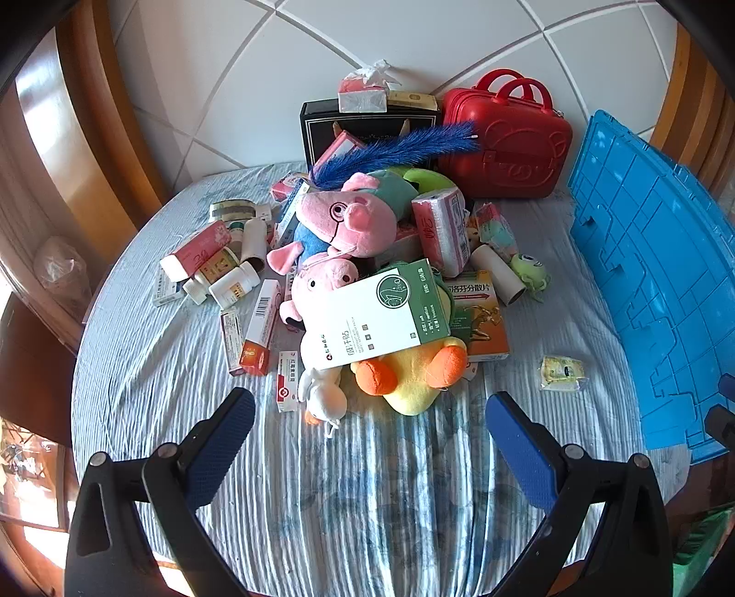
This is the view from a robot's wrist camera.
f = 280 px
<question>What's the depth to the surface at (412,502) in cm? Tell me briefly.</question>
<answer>25.0 centimetres from the camera.</answer>
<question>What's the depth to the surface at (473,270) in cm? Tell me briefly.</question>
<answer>38.5 centimetres from the camera.</answer>
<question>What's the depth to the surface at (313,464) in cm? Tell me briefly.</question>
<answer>27.6 centimetres from the camera.</answer>
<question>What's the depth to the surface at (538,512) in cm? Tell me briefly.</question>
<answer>22.5 centimetres from the camera.</answer>
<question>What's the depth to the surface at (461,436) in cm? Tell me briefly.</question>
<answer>28.8 centimetres from the camera.</answer>
